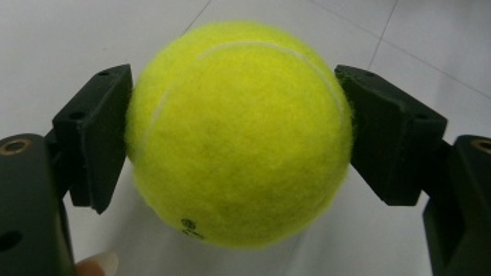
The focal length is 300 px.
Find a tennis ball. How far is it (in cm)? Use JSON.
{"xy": [238, 117], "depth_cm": 5.6}
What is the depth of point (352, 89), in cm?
9.0
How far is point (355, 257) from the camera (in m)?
0.121
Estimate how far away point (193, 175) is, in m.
0.058
